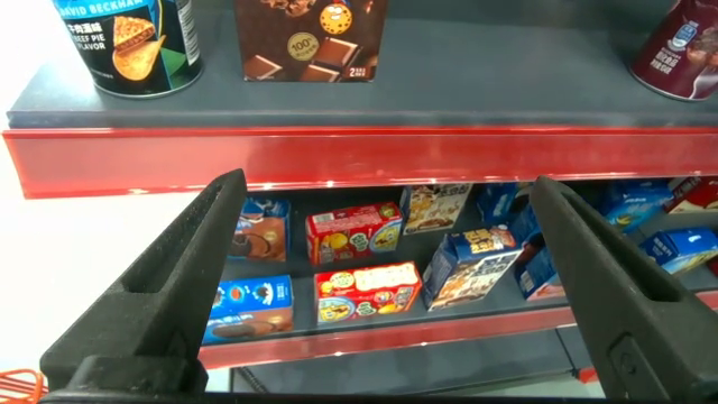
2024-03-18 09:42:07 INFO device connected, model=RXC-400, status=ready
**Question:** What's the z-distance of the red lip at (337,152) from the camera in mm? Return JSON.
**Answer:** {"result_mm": 235}

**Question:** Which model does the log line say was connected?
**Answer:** RXC-400

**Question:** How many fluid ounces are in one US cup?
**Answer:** 8 fluid ounces

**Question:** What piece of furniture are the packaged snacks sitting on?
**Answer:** Shelf

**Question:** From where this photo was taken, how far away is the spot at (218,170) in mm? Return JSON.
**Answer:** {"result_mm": 227}

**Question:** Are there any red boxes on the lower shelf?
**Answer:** Yes, there are red boxes on the lower shelf.

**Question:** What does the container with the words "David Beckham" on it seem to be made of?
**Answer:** Metal, with a printed label

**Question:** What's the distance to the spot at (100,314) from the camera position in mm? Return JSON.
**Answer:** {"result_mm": 71}

